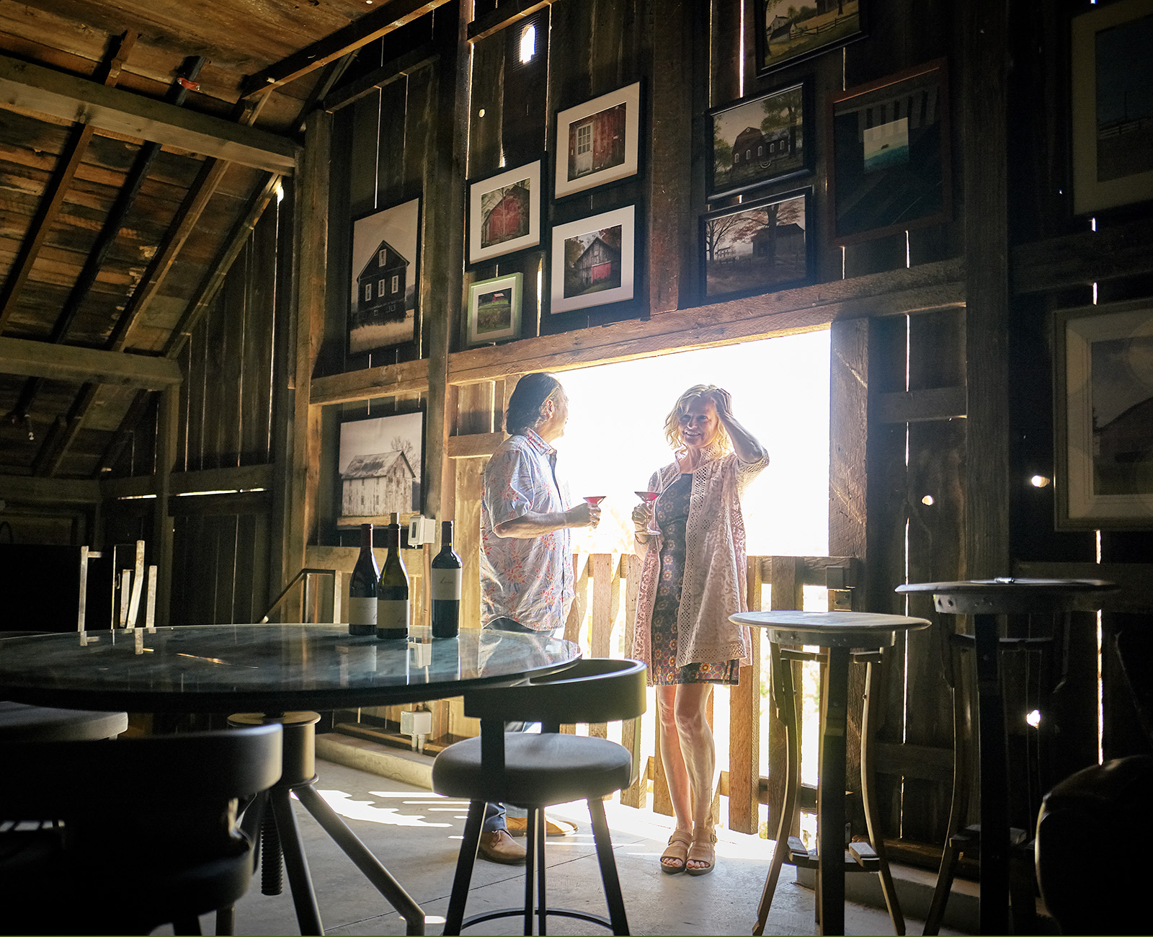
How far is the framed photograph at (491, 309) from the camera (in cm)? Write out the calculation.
Edge pixels: (493, 278), (493, 342)
Real size ≈ 33.6 cm
Size in the image = 342 - 278 = 64 px
Focal length ≈ 910 px
Depth = focal length * real size / size in the image = 910 * 33.6 / 64 = 477.8 cm
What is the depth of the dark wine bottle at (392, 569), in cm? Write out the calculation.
Edge pixels: (393, 512), (393, 639)
Real size ≈ 34.8 cm
Size in the image = 639 - 512 = 127 px
Depth = focal length * real size / size in the image = 910 * 34.8 / 127 = 249.4 cm
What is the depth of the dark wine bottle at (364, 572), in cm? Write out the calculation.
Edge pixels: (367, 523), (361, 635)
Real size ≈ 32.2 cm
Size in the image = sqrt((367 - 361)^2 + (635 - 523)^2) = 112 px
Depth = focal length * real size / size in the image = 910 * 32.2 / 112 = 261.6 cm
